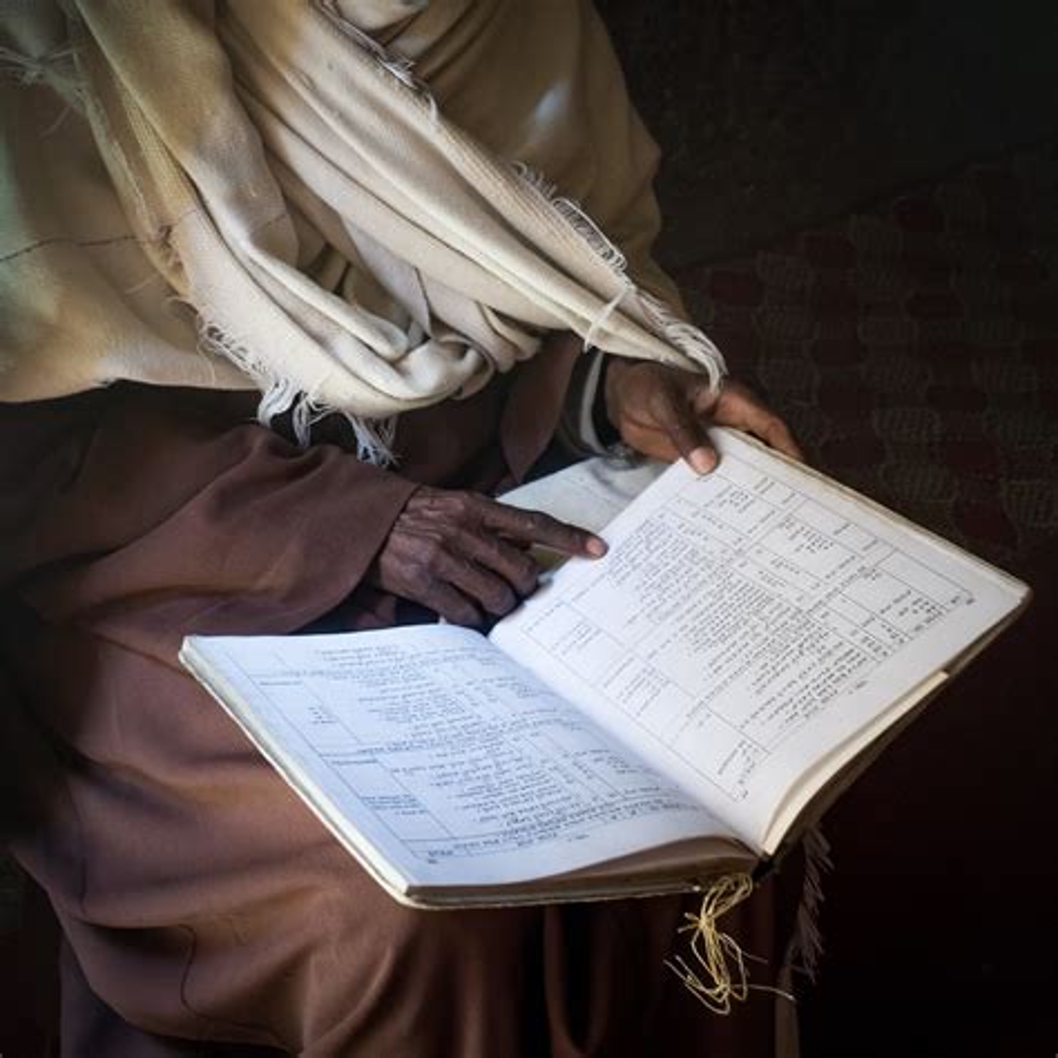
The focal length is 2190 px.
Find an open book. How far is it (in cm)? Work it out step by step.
Pixel: (623, 693)
Opposite edges: (295, 786), (1025, 585)
Size in pixels = sqrt((1025 - 295)**2 + (786 - 585)**2) = 757 px
True size ~ 35.7 cm
Depth = focal length * true size / size in pixels = 2190 * 35.7 / 757 = 103.3 cm
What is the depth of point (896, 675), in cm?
102.6
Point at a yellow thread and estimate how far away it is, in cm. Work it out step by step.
Pixel: (717, 949)
Opposite edges: (717, 1012), (719, 878)
Size in pixels = sqrt((719 - 717)**2 + (1012 - 878)**2) = 134 px
True size ~ 6.5 cm
Depth = focal length * true size / size in pixels = 2190 * 6.5 / 134 = 106.2 cm
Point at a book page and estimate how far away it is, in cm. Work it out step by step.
Pixel: (440, 755)
Opposite edges: (186, 661), (717, 831)
Size in pixels = sqrt((717 - 186)**2 + (831 - 661)**2) = 558 px
True size ~ 25.2 cm
Depth = focal length * true size / size in pixels = 2190 * 25.2 / 558 = 98.9 cm
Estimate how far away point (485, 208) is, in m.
1.194
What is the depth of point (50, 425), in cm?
116.3
